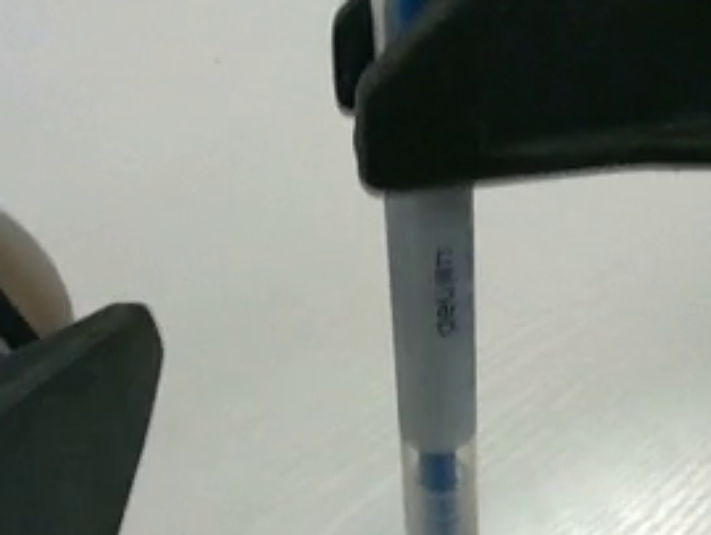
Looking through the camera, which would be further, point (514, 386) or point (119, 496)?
point (514, 386)

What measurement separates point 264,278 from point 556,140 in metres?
0.331

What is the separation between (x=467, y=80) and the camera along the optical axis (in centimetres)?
9.5

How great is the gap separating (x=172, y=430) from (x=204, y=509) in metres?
0.033

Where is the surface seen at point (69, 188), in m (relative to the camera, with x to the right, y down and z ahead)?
(-0.118, -0.034, 0.447)

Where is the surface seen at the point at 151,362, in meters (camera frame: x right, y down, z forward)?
(-0.030, 0.014, 0.160)

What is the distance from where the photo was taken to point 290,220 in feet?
1.453

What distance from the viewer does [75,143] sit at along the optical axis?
0.461 m

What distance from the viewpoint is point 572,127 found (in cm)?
10.0

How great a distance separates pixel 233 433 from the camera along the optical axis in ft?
1.272

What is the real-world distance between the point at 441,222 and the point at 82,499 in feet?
0.193

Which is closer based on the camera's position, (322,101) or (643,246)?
(643,246)

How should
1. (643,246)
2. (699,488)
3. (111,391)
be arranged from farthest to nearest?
(643,246) → (699,488) → (111,391)

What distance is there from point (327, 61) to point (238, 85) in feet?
0.148

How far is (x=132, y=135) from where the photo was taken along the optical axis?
465 mm

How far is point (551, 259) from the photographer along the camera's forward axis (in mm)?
439

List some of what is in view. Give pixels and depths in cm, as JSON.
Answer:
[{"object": "pen", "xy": [433, 362], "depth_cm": 11.7}]

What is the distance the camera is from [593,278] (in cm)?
43.4
